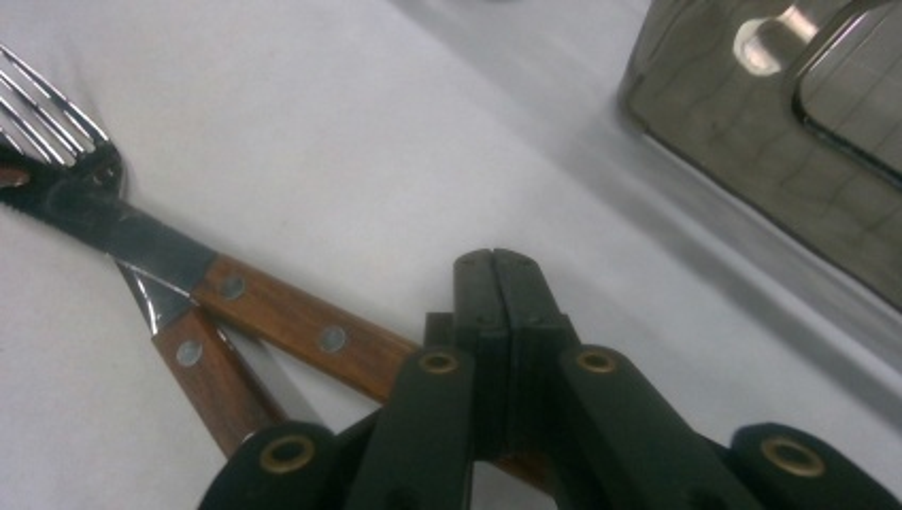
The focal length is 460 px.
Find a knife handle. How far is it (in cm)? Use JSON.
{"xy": [326, 336], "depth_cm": 10.3}
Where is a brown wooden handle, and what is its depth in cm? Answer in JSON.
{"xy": [237, 409], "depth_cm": 10.0}
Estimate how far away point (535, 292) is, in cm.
8.4
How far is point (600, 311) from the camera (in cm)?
11.2
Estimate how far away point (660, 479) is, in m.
0.047
